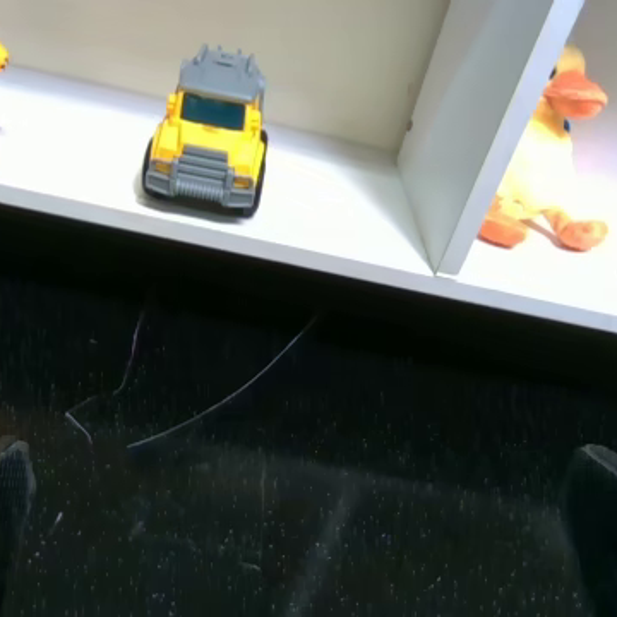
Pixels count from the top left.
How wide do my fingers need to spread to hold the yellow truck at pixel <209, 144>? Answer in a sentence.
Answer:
From the image, the width of the yellow truck at pixel <209, 144> is estimated at 5.2 cm.
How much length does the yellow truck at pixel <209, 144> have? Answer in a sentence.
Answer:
The maximum extent of the yellow truck at pixel <209, 144> is roughly 8.1 cm.
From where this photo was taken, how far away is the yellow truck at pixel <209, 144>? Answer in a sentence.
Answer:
The yellow truck at pixel <209, 144> lies at roughly 27.3 cm from the camera.
